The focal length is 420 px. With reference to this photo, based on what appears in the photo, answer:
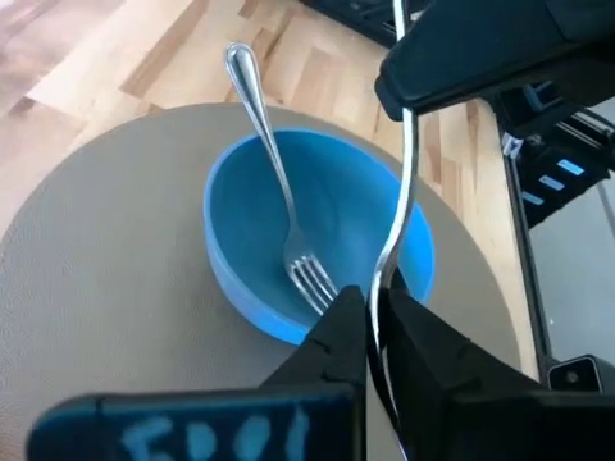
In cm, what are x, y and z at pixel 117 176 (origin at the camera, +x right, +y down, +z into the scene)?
(-13.1, -3.8, 30.0)

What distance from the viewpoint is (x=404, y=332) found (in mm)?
80

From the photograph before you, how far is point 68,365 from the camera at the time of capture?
0.743ft

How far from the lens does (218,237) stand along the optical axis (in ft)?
0.767

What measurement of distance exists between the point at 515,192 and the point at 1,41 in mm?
513

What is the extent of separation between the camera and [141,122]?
0.332 meters

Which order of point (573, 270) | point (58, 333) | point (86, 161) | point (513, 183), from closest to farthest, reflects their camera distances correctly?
point (58, 333) → point (86, 161) → point (513, 183) → point (573, 270)

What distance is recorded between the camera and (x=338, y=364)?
0.066 meters

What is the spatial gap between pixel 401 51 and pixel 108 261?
0.233 metres

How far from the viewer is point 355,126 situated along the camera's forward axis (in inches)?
17.15

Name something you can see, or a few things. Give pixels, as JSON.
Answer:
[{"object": "bowl", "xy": [237, 268]}, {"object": "thin silver utensil", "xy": [406, 179]}]

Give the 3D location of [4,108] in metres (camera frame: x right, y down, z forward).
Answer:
(-0.204, -0.083, 0.298)

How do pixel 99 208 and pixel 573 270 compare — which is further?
pixel 573 270

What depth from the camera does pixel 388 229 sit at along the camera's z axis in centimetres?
30.5

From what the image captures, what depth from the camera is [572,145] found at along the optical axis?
1.970ft

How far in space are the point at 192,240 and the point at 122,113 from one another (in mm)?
122

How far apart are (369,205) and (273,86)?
0.605 ft

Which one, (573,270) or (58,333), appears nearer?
(58,333)
